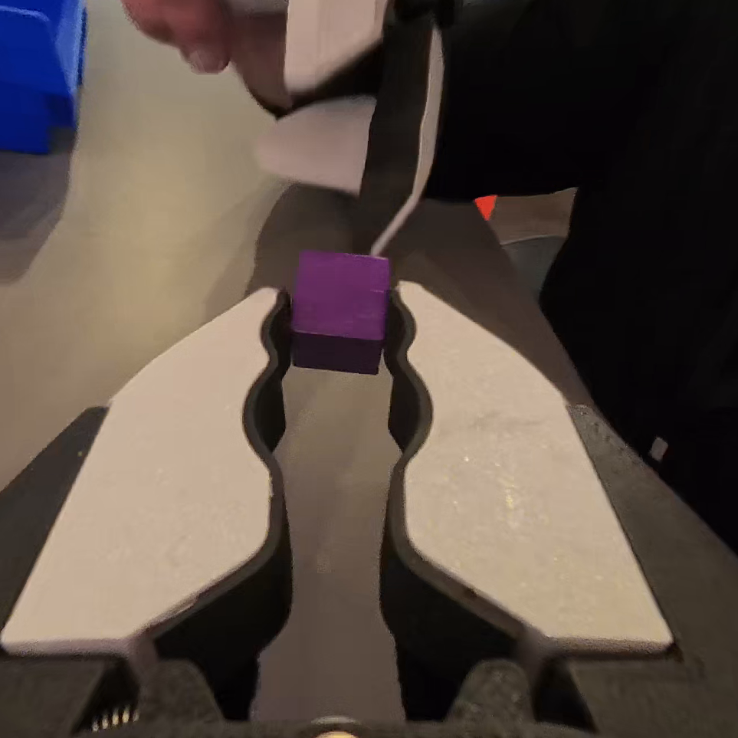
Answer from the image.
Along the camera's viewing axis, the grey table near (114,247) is 38 cm out.
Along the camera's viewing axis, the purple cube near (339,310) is 13 cm out.
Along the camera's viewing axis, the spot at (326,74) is 12 cm out.
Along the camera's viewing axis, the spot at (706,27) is 36 cm out.
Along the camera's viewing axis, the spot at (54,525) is 7 cm out.
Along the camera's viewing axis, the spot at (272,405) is 10 cm out.
